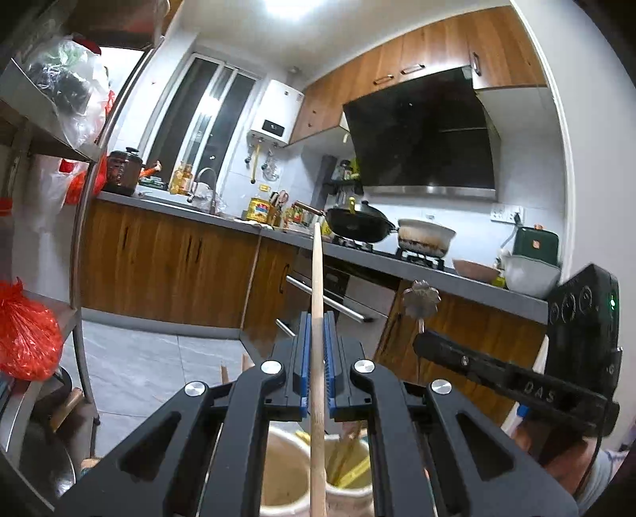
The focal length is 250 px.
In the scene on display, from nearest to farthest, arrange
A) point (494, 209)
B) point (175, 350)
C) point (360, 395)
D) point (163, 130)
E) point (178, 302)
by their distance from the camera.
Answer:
point (360, 395), point (494, 209), point (175, 350), point (178, 302), point (163, 130)

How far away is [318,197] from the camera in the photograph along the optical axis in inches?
76.50

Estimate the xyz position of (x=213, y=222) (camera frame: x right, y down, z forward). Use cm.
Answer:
(-58.9, -22.2, 132.2)

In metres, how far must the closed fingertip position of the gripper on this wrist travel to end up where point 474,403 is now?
0.54

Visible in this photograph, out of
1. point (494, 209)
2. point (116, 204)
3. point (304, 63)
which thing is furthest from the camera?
point (304, 63)

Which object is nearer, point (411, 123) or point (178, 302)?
point (411, 123)

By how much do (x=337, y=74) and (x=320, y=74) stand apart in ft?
1.14

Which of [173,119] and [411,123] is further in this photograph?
[173,119]

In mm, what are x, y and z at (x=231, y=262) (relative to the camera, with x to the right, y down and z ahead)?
(-515, 7, 1448)

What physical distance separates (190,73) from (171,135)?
2.078 feet

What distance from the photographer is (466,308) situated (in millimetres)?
481

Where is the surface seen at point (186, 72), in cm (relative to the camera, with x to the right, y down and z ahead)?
(-114.1, -168.2, 145.8)

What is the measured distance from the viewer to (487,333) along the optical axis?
16.68 inches

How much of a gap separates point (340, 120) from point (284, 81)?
1.05 metres

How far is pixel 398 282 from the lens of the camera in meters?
0.66

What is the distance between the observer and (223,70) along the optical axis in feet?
5.36

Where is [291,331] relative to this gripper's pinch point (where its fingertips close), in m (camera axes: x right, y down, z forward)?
(-0.099, 0.258, 0.862)

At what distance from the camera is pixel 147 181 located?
1504 millimetres

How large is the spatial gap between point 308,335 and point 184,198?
188.7 centimetres

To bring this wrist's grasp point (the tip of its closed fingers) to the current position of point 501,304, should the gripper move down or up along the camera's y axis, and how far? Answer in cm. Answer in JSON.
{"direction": "down", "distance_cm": 5.6}

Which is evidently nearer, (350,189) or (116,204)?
(116,204)

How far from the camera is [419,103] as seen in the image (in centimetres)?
93.4

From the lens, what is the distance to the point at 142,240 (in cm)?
111.9

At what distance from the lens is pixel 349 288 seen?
816mm

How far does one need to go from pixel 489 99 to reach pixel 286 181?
1637 mm

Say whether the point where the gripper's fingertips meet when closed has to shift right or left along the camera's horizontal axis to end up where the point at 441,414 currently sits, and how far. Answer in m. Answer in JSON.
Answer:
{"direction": "right", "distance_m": 0.037}

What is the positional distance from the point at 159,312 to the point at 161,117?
156.1 centimetres
